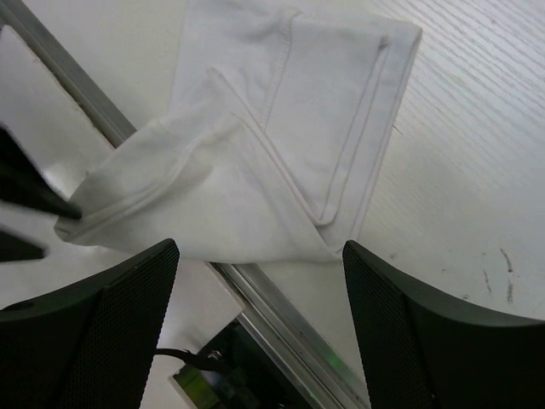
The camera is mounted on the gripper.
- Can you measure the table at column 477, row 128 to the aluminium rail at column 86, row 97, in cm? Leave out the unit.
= 35.7
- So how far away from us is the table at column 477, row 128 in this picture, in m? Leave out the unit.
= 0.211
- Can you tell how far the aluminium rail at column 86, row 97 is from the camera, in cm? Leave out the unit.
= 34.5
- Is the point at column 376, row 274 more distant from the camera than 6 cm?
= Yes.
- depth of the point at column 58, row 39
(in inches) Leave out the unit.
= 13.7
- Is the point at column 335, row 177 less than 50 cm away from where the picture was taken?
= Yes.
